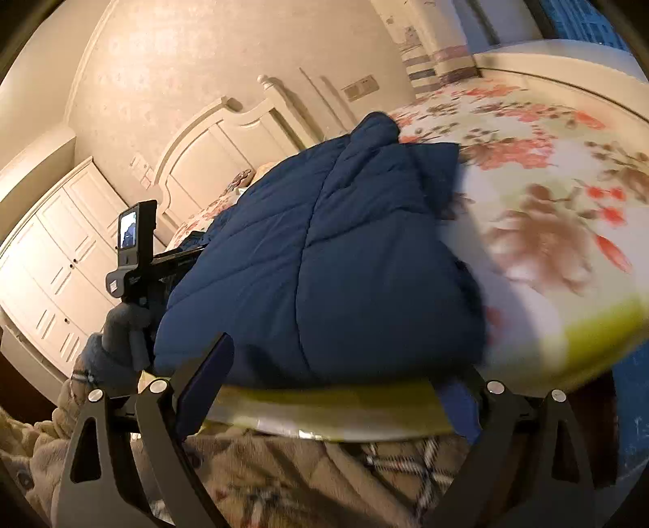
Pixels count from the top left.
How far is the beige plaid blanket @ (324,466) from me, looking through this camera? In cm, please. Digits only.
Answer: 17.5
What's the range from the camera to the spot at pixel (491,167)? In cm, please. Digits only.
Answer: 16.9
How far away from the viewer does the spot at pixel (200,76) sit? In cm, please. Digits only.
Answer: 100.3
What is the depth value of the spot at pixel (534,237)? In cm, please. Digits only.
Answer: 10.7
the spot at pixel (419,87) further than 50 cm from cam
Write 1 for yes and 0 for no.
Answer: 1
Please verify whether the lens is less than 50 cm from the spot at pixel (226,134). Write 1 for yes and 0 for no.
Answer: 0
